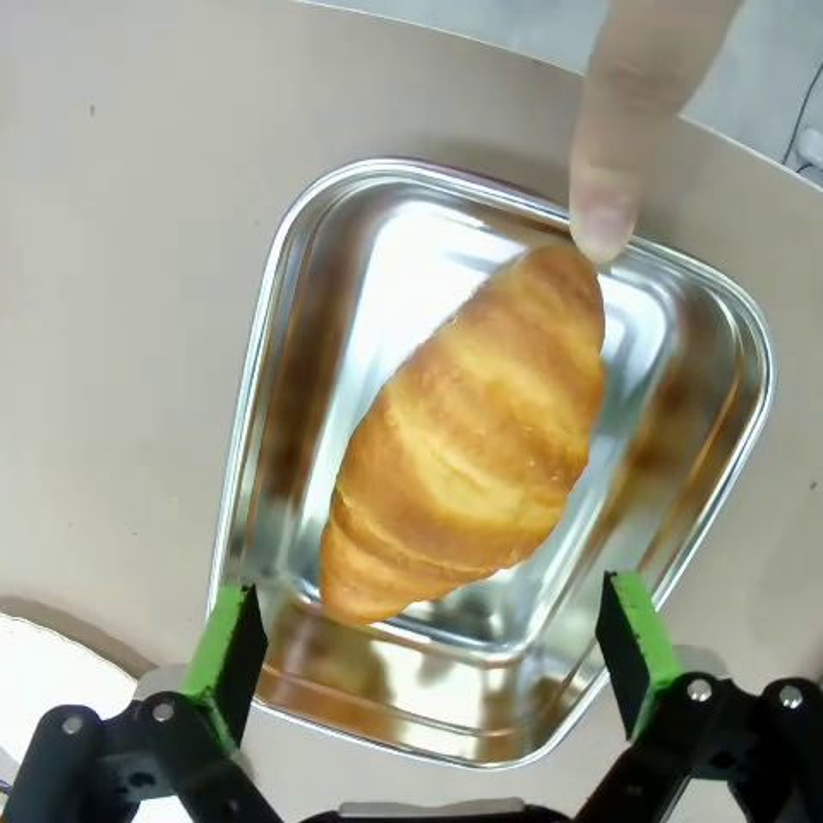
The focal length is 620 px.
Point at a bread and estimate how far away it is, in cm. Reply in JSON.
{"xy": [468, 450], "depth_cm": 16.2}
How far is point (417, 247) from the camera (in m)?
0.18
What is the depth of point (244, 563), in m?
0.20
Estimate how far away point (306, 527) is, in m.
0.23
